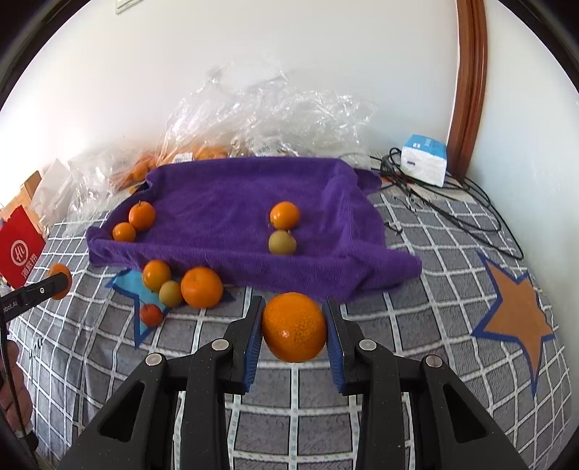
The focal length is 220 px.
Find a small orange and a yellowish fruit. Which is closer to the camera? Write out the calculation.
Small orange: at (292, 320), depth ≈ 9.5 cm
Yellowish fruit: at (282, 243), depth ≈ 21.0 cm
Depths: 9.5 < 21.0
Closer to the camera: small orange
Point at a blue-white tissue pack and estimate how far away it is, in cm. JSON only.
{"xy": [423, 159], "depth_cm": 32.7}
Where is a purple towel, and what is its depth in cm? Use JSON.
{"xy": [212, 206], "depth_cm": 29.5}
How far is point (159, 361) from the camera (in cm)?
6.2
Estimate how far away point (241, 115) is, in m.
0.386
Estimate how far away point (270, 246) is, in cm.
21.2
